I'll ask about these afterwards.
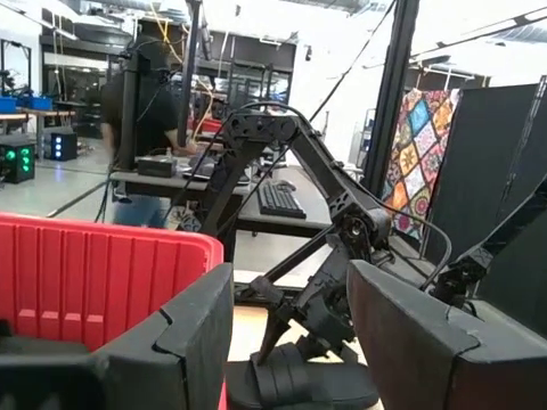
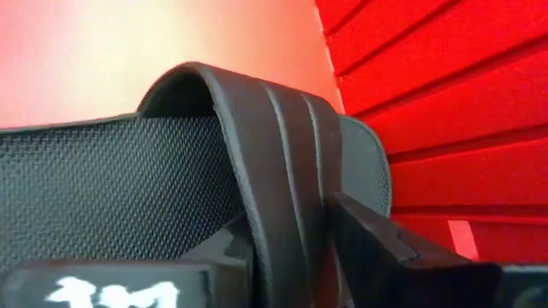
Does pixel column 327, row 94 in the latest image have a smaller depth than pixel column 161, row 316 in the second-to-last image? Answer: no
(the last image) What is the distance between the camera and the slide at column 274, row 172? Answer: approximately 7.9 centimeters
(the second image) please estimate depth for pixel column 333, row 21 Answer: approximately 19.8 centimeters
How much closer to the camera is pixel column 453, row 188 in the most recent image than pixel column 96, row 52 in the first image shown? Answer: 497.2 centimeters
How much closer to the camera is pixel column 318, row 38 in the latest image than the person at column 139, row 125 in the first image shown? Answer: 102.1 centimeters
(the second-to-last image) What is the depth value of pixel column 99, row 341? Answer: approximately 51.9 centimeters
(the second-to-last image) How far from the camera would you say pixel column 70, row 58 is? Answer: approximately 510.2 centimeters
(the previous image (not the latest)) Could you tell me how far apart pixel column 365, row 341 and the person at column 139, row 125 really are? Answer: approximately 126.6 centimeters
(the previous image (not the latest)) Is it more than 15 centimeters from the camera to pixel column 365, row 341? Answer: no
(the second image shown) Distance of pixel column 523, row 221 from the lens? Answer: approximately 12.3 centimeters
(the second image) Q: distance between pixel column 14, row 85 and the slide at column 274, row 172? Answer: approximately 12.4 centimeters
